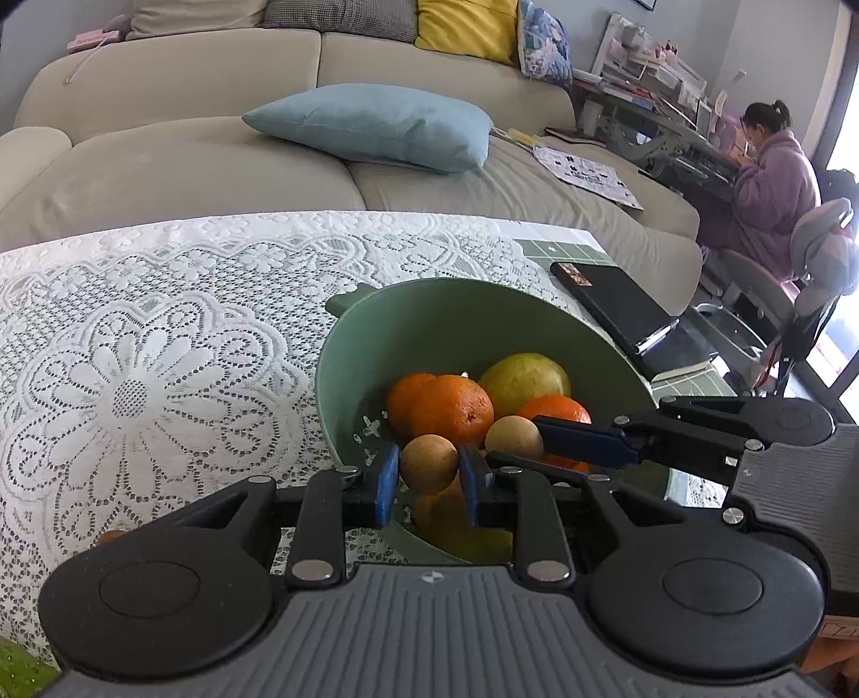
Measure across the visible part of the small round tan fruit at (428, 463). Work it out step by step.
True span ≈ 2.3 cm
Endpoints: (428, 434), (428, 494)
Span in pixels = 494 - 434 = 60 px
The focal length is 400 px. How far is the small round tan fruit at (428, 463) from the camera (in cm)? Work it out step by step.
Depth = focal length · true span / span in pixels = 400 · 2.3 / 60 = 15.3 cm
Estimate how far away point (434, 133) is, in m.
0.600
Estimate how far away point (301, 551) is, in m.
0.064
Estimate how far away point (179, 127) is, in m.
0.651
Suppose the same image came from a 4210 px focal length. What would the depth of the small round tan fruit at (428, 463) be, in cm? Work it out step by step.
Depth = focal length · true span / span in pixels = 4210 · 2.3 / 60 = 161.4 cm
